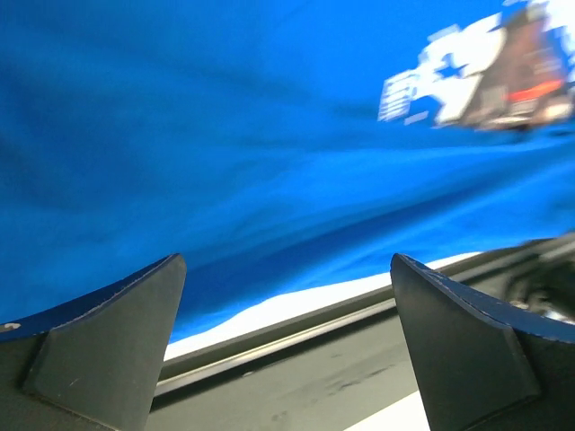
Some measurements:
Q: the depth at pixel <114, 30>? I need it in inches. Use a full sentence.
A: Pixel <114, 30> lies at roughly 5.3 inches from the camera.
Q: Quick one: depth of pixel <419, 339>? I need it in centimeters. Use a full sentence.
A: From the lens, pixel <419, 339> is about 11.7 centimeters away.
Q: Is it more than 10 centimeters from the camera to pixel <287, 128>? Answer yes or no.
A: Yes.
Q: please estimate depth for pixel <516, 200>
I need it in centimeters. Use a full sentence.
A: The range from the camera to pixel <516, 200> is 31.9 centimeters.
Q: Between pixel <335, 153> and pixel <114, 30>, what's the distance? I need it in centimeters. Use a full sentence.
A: The estimated distance from pixel <114, 30> to pixel <335, 153> is 12.2 centimeters.
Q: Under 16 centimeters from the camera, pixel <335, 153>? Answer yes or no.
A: No.
